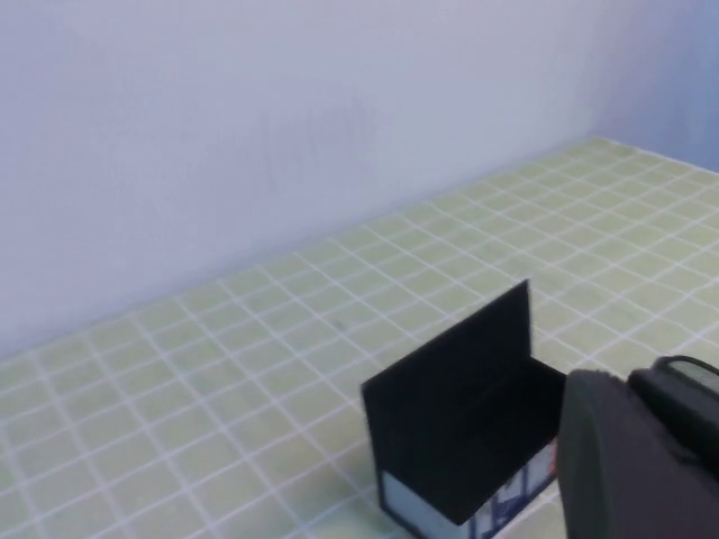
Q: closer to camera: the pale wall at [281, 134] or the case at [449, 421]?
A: case
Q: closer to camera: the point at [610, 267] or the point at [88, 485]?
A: point at [88, 485]
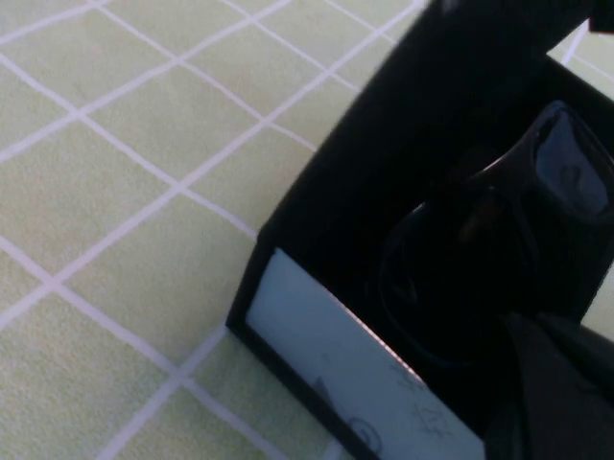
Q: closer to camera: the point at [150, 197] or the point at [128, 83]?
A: point at [150, 197]
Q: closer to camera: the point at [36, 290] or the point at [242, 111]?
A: point at [36, 290]
